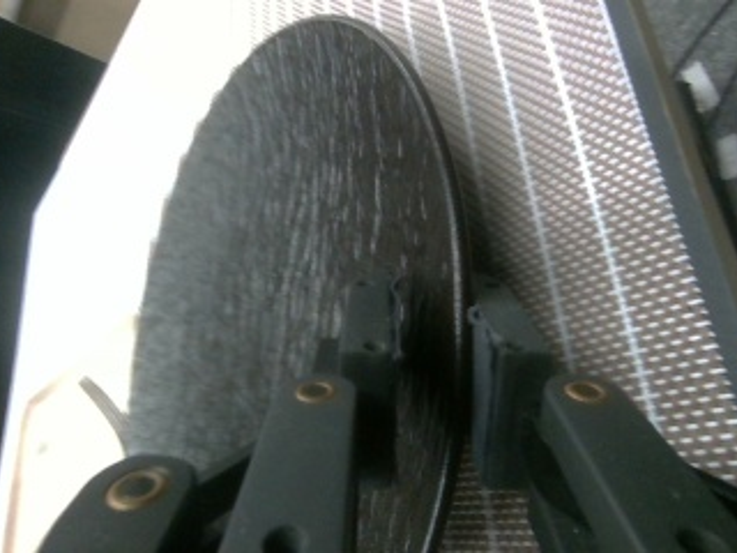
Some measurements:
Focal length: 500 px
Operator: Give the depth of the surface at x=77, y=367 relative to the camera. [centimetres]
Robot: 39.2 centimeters
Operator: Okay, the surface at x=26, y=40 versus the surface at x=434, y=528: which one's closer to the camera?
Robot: the surface at x=434, y=528
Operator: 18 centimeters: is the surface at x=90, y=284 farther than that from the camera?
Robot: yes
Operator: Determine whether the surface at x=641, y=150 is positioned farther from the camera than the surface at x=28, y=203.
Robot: no
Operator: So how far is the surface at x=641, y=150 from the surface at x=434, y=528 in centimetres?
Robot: 8.0 centimeters
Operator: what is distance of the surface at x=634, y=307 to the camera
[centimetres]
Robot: 9.3 centimeters
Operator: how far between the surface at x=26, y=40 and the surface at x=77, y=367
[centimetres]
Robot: 128.2 centimeters
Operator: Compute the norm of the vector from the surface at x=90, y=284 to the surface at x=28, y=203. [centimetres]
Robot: 119.3 centimeters
